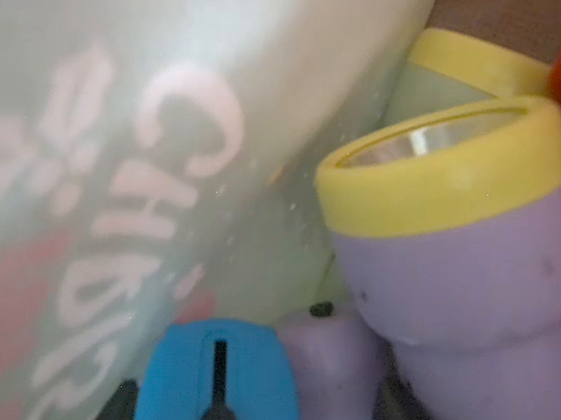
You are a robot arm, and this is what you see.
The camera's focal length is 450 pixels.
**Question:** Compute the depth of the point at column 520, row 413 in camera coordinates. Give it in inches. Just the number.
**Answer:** 3.2

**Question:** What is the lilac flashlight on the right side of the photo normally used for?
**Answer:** Lighting up dark places

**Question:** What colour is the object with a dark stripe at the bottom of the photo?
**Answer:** Blue

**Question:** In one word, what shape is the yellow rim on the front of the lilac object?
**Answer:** Round

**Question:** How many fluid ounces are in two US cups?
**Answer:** 16 fluid ounces

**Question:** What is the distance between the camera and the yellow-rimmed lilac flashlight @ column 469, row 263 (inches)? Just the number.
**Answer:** 3.0

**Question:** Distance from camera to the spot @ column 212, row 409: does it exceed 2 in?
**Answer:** yes

